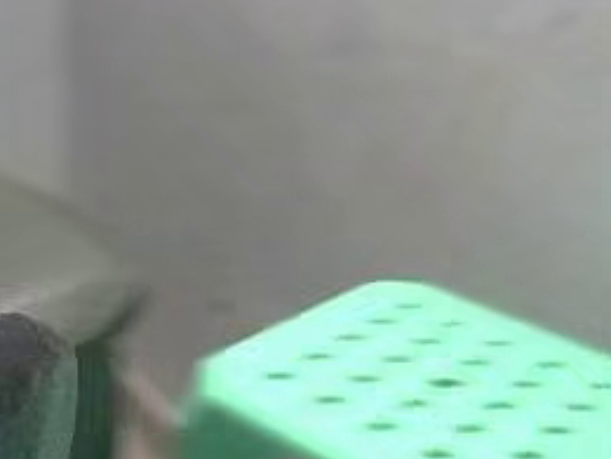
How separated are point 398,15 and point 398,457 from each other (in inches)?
20.12

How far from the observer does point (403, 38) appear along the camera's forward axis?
92.7 cm

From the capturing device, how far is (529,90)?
828 mm

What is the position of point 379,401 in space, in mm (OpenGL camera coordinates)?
(47, -109, -600)

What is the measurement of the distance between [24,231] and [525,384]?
0.448 m

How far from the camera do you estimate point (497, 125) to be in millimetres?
852

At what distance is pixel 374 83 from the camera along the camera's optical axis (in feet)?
3.157

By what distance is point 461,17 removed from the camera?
871 millimetres

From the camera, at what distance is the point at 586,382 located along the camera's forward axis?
2.140 feet

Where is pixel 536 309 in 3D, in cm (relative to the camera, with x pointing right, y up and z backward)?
(20.2, -7.0, -83.4)

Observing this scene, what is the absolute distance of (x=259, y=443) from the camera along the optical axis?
1.885ft

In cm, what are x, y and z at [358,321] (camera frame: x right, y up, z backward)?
(3.9, -6.9, -70.8)

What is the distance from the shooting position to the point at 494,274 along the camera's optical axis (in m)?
0.865

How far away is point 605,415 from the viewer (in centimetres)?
61.2

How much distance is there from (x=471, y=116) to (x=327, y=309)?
0.257 metres
